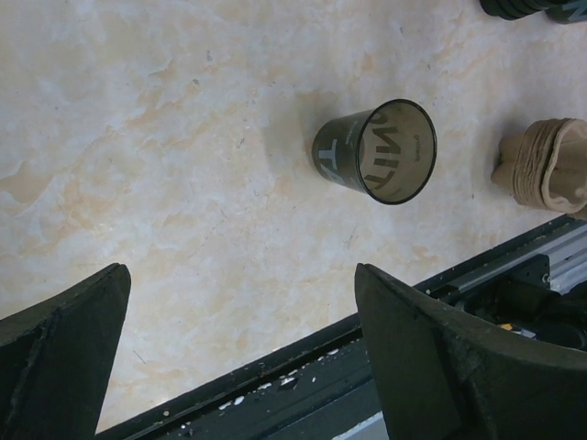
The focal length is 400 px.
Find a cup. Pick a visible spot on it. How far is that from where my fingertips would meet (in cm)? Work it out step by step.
Where the fingertips would meet: at (240, 271), depth: about 14.9 cm
Cup: at (375, 146), depth: about 40.8 cm
Forward = object depth - fingertip depth = 40.8 - 14.9 = 25.9 cm
Right of the fingertips: about 13.9 cm
Down from the fingertips: about -9.6 cm
Distance = sqrt(forward^2 + right^2 + down^2) = sqrt(25.9^2 + 13.9^2 + (-9.6)^2) = 30.9 cm
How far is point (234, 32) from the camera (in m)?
0.357
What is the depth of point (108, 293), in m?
0.127
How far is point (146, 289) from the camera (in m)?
0.369
